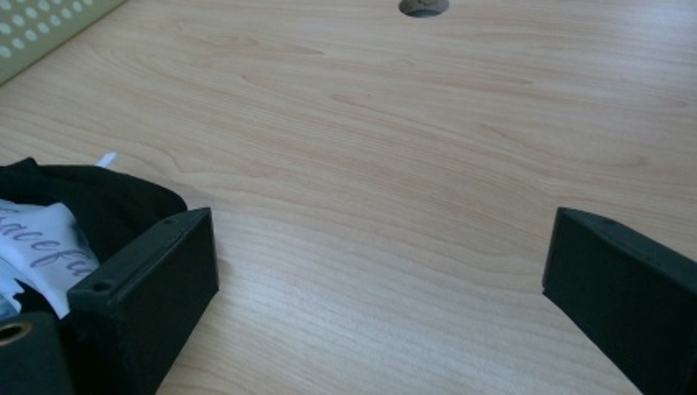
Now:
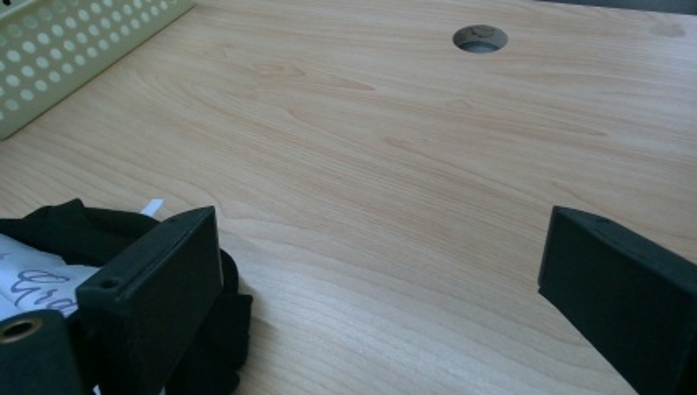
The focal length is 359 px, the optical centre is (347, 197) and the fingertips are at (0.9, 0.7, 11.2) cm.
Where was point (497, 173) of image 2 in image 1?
[433, 119]
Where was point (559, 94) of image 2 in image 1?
[492, 50]
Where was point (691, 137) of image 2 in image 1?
[604, 81]
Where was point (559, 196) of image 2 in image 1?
[487, 136]
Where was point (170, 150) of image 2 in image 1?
[126, 116]
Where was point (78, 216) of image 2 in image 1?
[31, 174]
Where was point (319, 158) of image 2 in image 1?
[270, 116]
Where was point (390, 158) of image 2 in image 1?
[336, 112]
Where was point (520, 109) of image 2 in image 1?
[456, 64]
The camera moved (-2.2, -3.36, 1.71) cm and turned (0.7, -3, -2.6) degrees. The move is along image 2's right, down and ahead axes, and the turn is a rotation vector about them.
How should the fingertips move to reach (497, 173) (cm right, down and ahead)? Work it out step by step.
Same point in image 1: (433, 119)
Lens distortion: small
Without the rotation = (433, 119) rotated by (-0.7, 3, 2.6) degrees = (456, 127)
Parallax in y = 127 - 173 = -46 px
Pixels from centre = 127 - 197 = -70 px
Depth = (focal length * move down - pixels from centre * move ahead) / parallax = (359 * (-3.36) - (-70) * 1.71) / (-46) = (-1206.24 - (-119.7)) / (-46) = -1086.54 / (-46) = 23.6 cm
Right of the camera = (x - centre x) * depth / focal length = (497 - 347) * 23.6 / 359 = 9.9 cm
Down from the camera = (y - centre y) * depth / focal length = (173 - 197) * 23.6 / 359 = -1.6 cm
From the fingertips = (right, down, depth) - fingertips = (9.9, -1.6, 23.6) - (0.9, 0.7, 11.2) = (9.0, -2.3, 12.4) cm
Is that point where the fingertips would close? no
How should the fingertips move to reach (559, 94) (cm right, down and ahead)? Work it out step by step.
Same point in image 1: (492, 50)
Lens distortion: small
Without the rotation = (492, 50) rotated by (-0.7, 3, 2.6) degrees = (520, 59)
Parallax in x = 520 - 559 = -39 px
Pixels from centre = 520 - 347 = 173 px
Depth = (focal length * move right - pixels from centre * move ahead) / parallax = (359 * (-2.2) - 173 * 1.71) / (-39) = (-789.8 - 295.83) / (-39) = -1085.63 / (-39) = 27.8 cm
Right of the camera = (x - centre x) * depth / focal length = (559 - 347) * 27.8 / 359 = 16.4 cm
Down from the camera = (y - centre y) * depth / focal length = (94 - 197) * 27.8 / 359 = -8.0 cm
From the fingertips = (right, down, depth) - fingertips = (16.4, -8.0, 27.8) - (0.9, 0.7, 11.2) = (15.5, -8.7, 16.6) cm
Is that point where the fingertips would close? no
